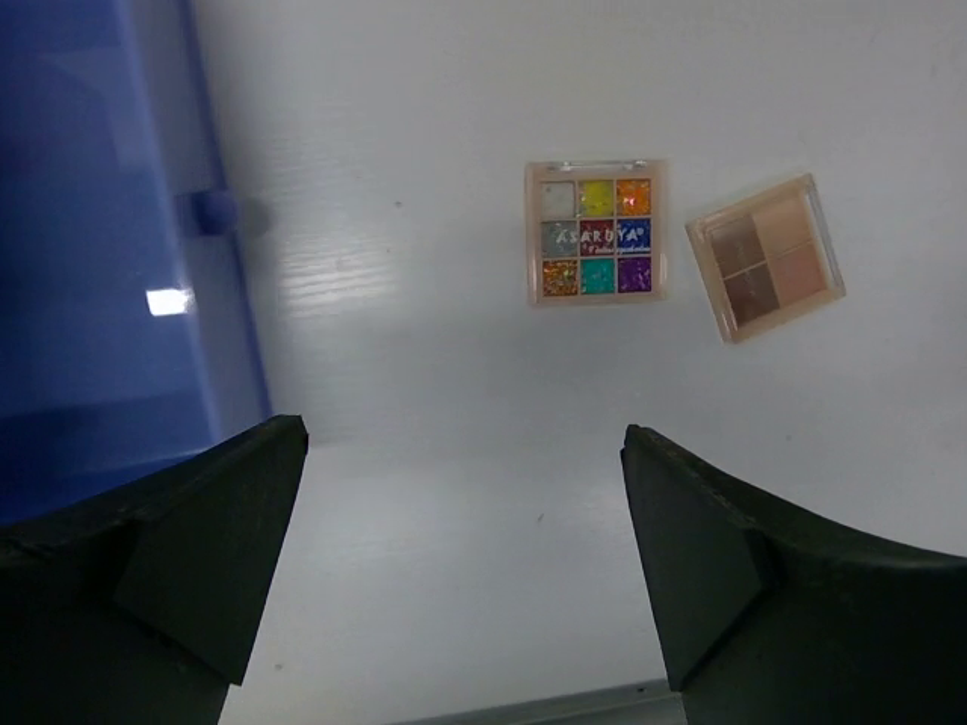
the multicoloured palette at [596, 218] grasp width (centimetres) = 7
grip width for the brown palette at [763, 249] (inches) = 3
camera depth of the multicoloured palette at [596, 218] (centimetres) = 29
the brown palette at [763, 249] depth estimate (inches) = 12
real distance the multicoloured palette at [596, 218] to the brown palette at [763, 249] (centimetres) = 9
